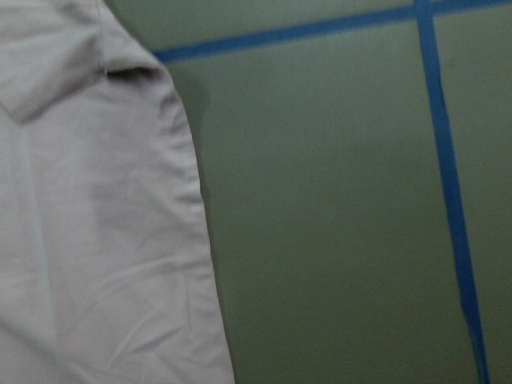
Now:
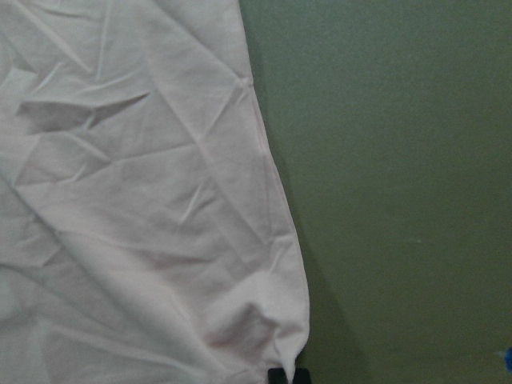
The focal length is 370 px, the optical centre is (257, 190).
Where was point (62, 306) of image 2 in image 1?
out of view
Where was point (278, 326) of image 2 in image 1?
out of view
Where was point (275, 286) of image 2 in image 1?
out of view
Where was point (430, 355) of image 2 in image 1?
out of view
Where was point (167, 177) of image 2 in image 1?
out of view
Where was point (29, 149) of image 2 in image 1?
out of view
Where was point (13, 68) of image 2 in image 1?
out of view
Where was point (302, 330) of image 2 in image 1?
out of view
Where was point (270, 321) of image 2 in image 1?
out of view
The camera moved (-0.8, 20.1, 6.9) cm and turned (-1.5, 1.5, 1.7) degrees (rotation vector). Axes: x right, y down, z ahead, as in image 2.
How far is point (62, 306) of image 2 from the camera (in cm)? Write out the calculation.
In image 1: out of view, so can't triangulate
Depth ≈ 17.2 cm
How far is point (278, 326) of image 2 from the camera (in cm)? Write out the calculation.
In image 1: out of view, so can't triangulate
Depth ≈ 15.7 cm
